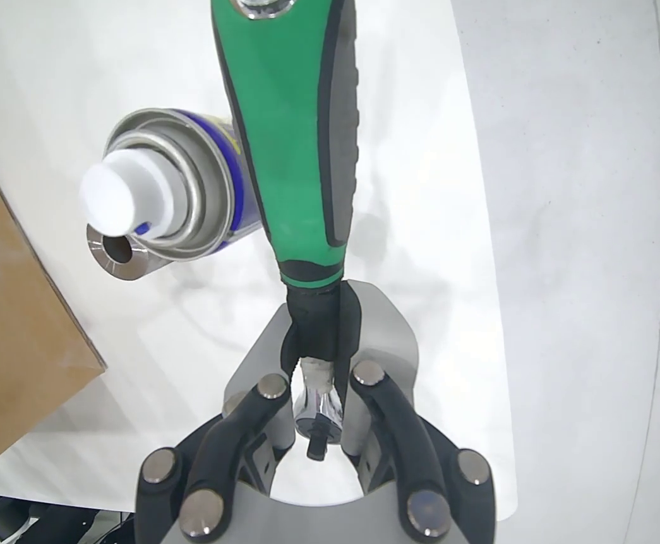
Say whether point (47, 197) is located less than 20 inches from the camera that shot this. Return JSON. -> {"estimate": true}
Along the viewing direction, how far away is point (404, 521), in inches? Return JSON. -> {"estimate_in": 2.0}
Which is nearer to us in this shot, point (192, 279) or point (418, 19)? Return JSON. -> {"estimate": "point (418, 19)"}
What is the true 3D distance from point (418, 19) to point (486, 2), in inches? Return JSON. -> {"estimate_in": 25.8}
